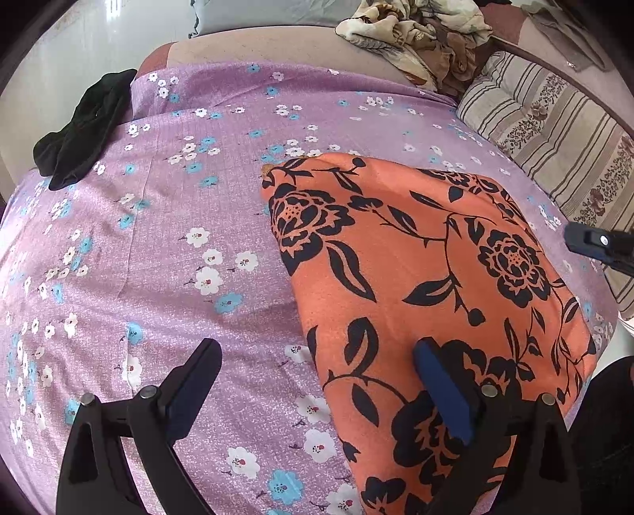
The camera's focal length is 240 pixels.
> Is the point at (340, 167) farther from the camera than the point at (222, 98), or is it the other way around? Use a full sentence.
Measured from the camera, the farther of the point at (340, 167) and the point at (222, 98) is the point at (222, 98).
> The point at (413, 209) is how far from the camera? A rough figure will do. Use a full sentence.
The distance from the camera to the point at (413, 209) is 16 centimeters.
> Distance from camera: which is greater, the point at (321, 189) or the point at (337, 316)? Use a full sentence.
Of the pair the point at (321, 189) and the point at (337, 316), the one farther out is the point at (321, 189).
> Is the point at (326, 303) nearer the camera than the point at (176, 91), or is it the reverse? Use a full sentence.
Looking at the point at (326, 303) and the point at (176, 91), what sits nearer the lens is the point at (326, 303).
